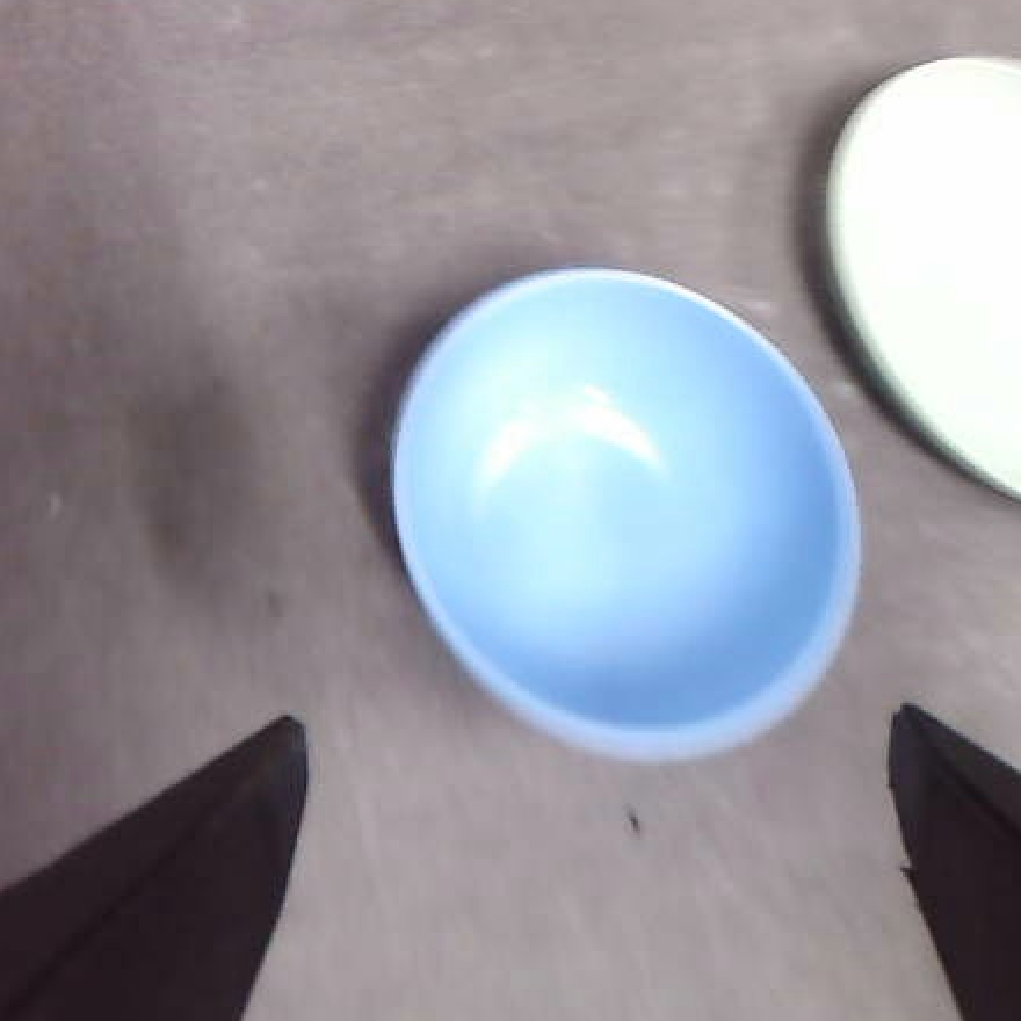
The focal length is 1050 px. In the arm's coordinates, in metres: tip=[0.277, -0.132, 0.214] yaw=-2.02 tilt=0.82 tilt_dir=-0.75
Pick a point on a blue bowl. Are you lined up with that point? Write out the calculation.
Blue bowl: pixel (627, 509)
Spot straight below the gripper: (394, 863)
Offset right in the picture ~ 0.064 m
Offset up in the picture ~ 0.107 m
Picture right, in the arm's axes = (cos(yaw), sin(yaw)) = (cos(-2.02), sin(-2.02)) = (-0.434, -0.901)
Picture up, in the arm's axes = (-sin(yaw), cos(yaw)) = (0.901, -0.434)
Move = offset right * picture right + offset up * picture up = 0.064 * (-0.434, -0.901) + 0.107 * (0.901, -0.434) = (0.069, -0.104) m
New position = tip + move = (0.277, -0.132) + (0.069, -0.104) = (0.346, -0.236) m
Length of the move = sqrt(0.069**2 + (-0.104)**2) = 0.125 m
Lined up (within 0.02 m)? 0.125 >= 0.02, so no
